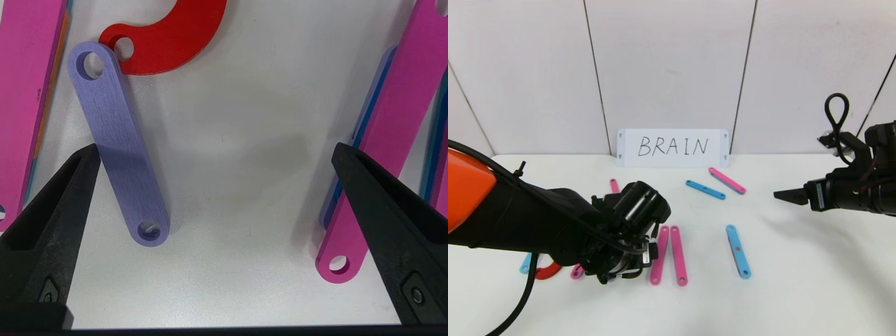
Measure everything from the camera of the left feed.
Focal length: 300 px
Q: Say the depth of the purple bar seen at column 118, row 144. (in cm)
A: 12.0 centimeters
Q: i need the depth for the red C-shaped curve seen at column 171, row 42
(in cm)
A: 11.5 centimeters
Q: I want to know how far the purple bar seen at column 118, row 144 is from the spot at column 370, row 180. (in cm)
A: 9.2 centimeters
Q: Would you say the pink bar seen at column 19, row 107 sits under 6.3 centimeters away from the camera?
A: no
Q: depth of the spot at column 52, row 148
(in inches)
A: 4.8 inches
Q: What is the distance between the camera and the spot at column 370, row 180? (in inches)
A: 3.8 inches
